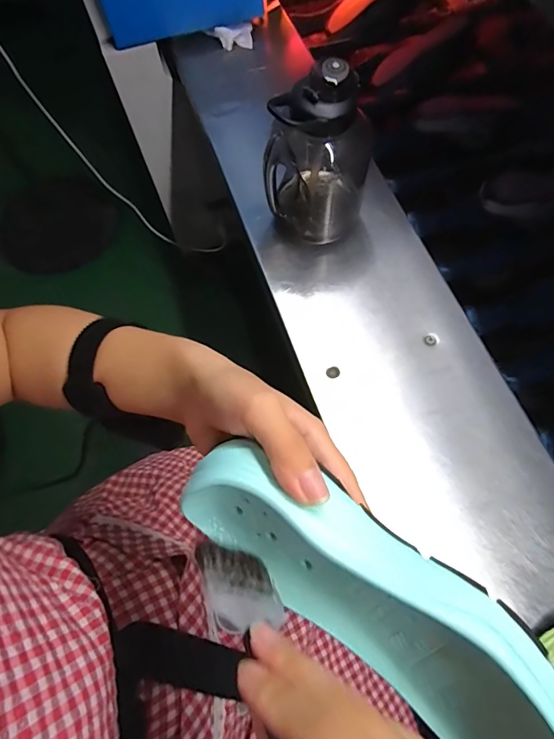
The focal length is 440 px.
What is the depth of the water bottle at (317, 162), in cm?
56.3
